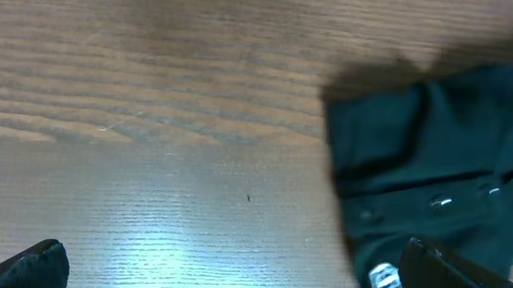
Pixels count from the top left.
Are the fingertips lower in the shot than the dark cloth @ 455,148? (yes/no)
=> yes
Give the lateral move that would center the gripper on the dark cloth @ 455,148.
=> 18.0 centimetres to the right
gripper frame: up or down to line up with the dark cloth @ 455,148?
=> down
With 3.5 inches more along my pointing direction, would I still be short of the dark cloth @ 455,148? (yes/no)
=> yes
